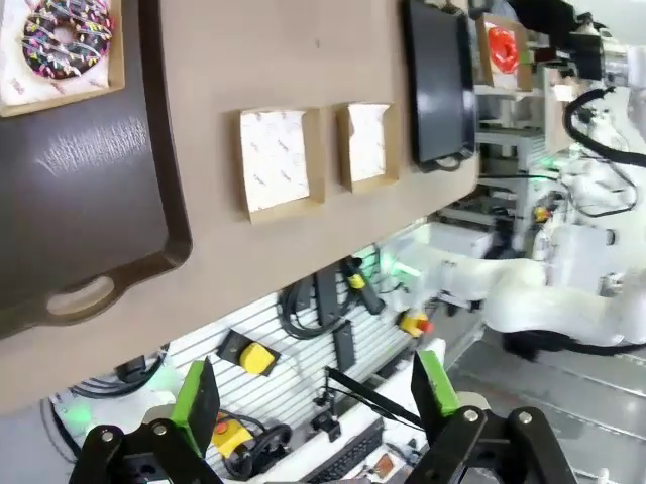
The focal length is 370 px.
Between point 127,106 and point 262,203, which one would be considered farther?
point 262,203

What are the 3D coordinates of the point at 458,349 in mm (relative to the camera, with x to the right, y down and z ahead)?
(1544, 1161, 3819)

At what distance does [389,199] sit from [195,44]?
1.474 feet

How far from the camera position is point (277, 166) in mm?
495

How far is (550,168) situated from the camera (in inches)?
87.21

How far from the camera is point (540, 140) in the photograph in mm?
1966

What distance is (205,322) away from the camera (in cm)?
47.1

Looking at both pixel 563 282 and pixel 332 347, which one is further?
pixel 563 282

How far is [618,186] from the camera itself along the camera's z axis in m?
1.727

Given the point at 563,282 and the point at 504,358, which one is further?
the point at 504,358

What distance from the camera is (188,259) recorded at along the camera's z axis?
43.4 cm

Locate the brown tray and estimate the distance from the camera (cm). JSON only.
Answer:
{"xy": [91, 171], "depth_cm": 32.3}

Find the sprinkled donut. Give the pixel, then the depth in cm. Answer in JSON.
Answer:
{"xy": [68, 35], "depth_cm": 23.7}

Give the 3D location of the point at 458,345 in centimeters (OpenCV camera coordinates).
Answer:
(151.8, 109.6, 376.3)

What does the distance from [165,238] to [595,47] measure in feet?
2.421

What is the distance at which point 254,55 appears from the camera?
1.395ft

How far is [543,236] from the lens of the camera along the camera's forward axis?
2.168 meters

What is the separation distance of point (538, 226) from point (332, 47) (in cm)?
229.2

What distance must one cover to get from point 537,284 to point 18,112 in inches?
39.12
